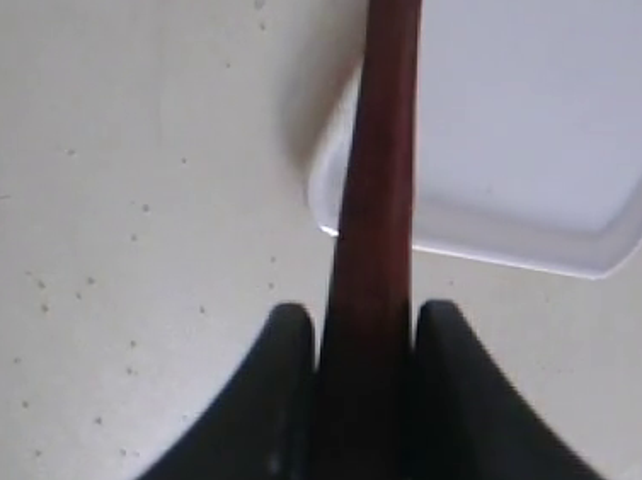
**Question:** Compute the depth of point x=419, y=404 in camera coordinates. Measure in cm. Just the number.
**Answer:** 10

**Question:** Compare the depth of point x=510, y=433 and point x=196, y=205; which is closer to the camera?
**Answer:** point x=510, y=433

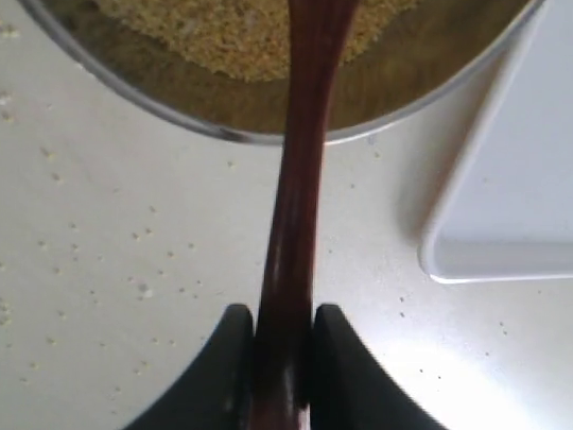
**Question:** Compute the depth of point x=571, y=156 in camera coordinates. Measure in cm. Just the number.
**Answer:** 28

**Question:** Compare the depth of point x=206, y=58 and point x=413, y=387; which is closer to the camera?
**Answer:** point x=206, y=58

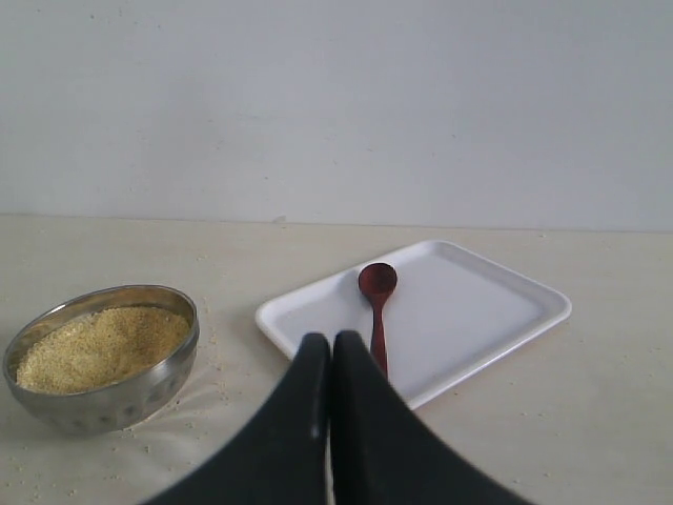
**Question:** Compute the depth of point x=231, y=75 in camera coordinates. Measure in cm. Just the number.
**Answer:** 65

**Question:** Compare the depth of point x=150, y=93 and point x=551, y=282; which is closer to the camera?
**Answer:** point x=551, y=282

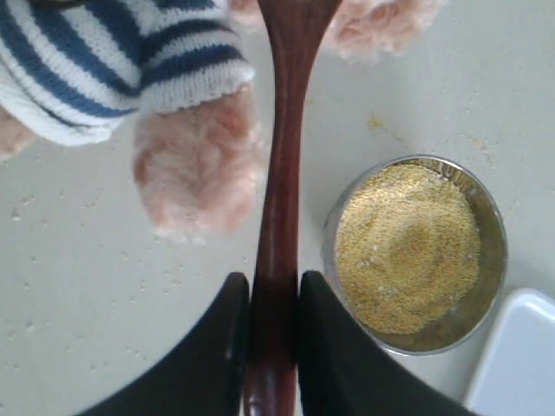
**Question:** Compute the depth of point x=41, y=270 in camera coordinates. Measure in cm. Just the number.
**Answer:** 29

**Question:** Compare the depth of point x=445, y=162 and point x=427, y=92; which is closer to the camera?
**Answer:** point x=445, y=162

